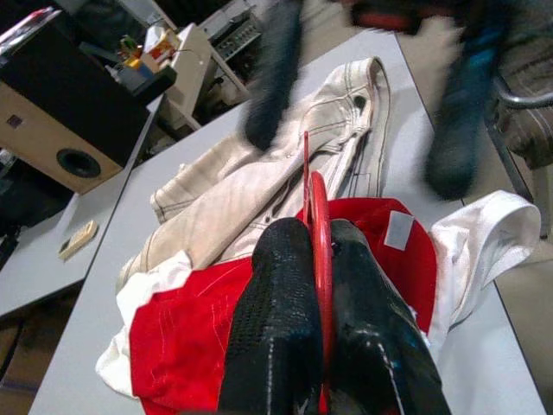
Q: Which is closest to the camera between pixel (158, 298) and pixel (282, 52)?
A: Pixel (282, 52)
Q: Along the viewing direction, how far away is pixel (441, 309)?
A: 0.269 m
Q: what's the gap in depth from pixel (206, 169) to pixel (81, 170)
A: 0.350 m
Q: How far away does pixel (409, 231) sit from the point where this was shot?
A: 0.270 m
Q: How far away from the viewer does pixel (511, 139) sit?
A: 0.723 m
Q: How far apart are pixel (441, 309) and pixel (282, 52) in real space, point to point?
A: 0.232 m
